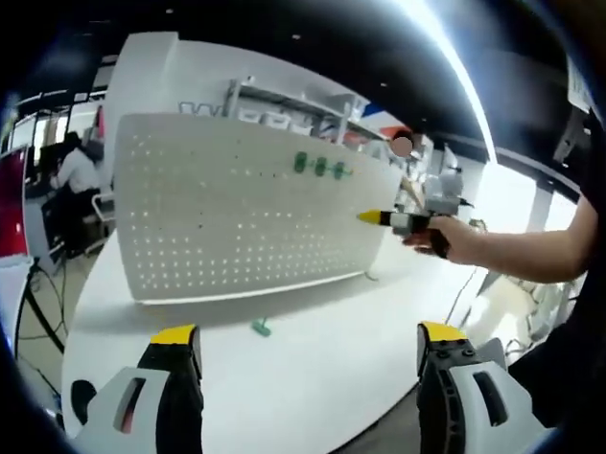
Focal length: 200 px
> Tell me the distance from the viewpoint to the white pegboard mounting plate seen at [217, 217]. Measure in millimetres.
about 348 mm
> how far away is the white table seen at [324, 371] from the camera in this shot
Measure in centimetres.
about 29.9 cm
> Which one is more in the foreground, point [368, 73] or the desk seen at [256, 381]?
the desk seen at [256, 381]
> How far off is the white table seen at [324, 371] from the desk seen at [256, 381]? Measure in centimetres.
about 12.3 cm
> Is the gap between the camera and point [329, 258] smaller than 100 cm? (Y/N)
Y
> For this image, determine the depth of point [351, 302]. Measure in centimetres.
about 51.3 cm
